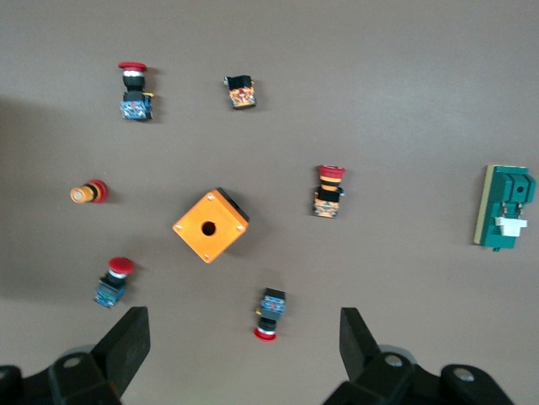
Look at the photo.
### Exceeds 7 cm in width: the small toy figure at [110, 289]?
No

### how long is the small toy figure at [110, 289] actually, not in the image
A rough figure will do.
8 cm

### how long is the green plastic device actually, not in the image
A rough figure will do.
12 cm

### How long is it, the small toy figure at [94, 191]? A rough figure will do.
5 cm

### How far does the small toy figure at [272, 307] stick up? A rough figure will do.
3 cm

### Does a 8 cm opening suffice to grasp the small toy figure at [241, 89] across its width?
Yes

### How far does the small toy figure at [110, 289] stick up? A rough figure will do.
3 cm

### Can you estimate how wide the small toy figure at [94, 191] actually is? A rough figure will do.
3 cm

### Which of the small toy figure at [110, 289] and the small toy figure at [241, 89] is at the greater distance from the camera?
The small toy figure at [110, 289]

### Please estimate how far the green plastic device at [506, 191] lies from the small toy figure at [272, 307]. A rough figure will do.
37 cm

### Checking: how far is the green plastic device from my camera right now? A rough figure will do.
44 cm

